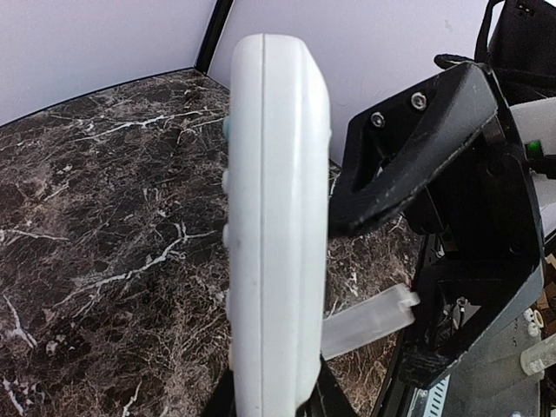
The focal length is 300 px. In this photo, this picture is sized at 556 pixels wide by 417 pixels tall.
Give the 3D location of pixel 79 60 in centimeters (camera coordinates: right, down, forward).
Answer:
(-36.8, -28.8, 44.2)

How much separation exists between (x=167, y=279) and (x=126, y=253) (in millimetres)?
59

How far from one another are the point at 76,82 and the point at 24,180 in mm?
262

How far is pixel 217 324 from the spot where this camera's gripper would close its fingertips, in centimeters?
24.4

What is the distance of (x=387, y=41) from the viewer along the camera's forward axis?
1.725ft

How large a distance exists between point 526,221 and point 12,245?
44.9cm

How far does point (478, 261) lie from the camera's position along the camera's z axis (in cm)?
12.2

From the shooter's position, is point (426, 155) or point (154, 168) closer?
point (426, 155)

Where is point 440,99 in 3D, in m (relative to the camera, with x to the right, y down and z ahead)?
(0.055, -0.036, 0.082)

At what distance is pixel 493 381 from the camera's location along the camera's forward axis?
394 mm

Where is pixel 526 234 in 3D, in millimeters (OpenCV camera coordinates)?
(113, 11, 98)

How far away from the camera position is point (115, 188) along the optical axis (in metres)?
0.377

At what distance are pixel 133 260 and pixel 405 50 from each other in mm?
621

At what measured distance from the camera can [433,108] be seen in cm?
8.2

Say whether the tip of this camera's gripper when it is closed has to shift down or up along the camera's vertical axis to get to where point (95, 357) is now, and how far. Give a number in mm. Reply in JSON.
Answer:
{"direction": "down", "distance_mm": 92}

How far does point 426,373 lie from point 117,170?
1.436ft

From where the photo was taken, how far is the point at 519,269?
99mm

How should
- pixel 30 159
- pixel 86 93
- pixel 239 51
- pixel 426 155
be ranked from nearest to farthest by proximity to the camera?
pixel 239 51
pixel 426 155
pixel 30 159
pixel 86 93

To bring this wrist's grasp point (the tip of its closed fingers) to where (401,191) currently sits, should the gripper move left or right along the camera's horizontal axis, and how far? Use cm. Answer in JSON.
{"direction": "right", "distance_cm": 3.2}

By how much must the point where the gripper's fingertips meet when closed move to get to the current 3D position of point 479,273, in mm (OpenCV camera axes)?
(96, -24, 23)

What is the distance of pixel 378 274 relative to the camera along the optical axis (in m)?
0.468

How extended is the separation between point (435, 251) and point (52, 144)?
2.472ft

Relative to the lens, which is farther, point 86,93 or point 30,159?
point 86,93

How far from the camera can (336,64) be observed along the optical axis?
0.607m

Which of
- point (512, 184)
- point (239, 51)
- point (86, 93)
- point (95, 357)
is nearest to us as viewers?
point (239, 51)

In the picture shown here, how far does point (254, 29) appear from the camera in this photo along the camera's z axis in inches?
25.93
